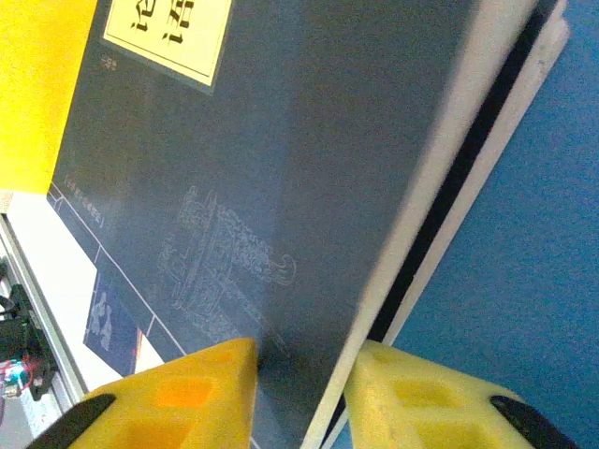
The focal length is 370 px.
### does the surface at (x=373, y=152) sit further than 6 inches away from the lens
no

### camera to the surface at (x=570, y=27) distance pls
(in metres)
approximately 0.083 metres

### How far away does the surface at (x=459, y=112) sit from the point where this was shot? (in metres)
approximately 0.070 metres

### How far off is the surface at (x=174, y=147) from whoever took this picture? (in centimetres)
approximately 12.4 centimetres

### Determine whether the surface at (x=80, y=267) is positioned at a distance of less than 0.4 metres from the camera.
no

